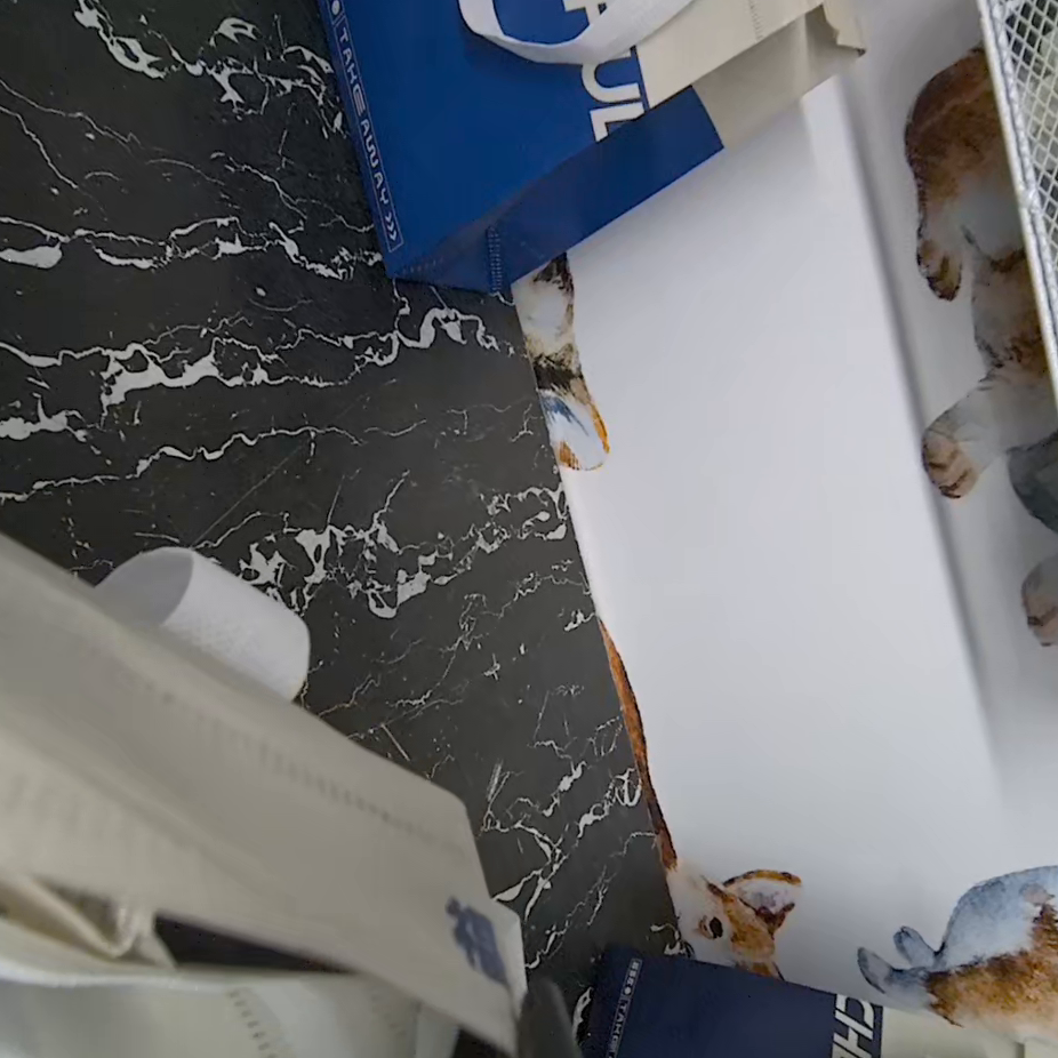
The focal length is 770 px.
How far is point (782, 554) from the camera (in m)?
0.540
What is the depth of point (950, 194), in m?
0.438
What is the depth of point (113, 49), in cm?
37.0
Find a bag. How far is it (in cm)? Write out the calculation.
Location: (512, 138)
Edge pixels: (339, 90), (807, 90)
Size in pixels = 807 - 339 = 468 px
Real size ≈ 27.0 cm
Distance = focal length · real size / size in pixels = 770 · 27.0 / 468 = 44.4 cm
